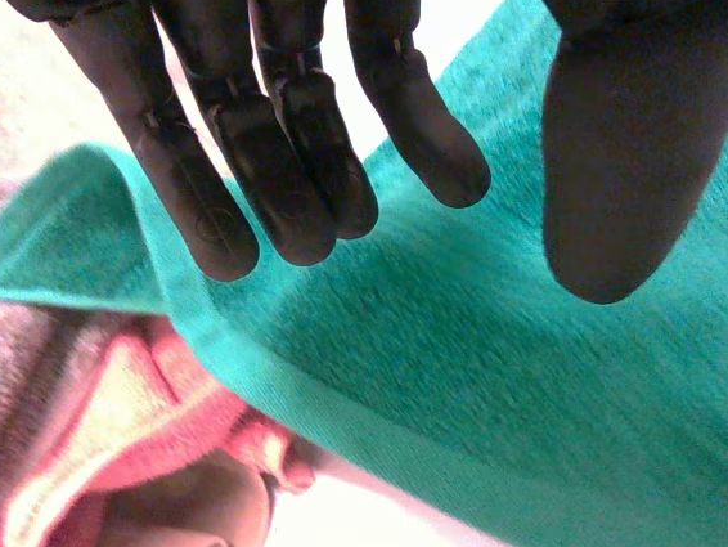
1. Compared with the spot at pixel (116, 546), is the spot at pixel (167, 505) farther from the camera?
yes
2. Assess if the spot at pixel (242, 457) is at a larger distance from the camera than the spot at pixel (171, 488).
no
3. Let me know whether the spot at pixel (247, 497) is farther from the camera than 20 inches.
no
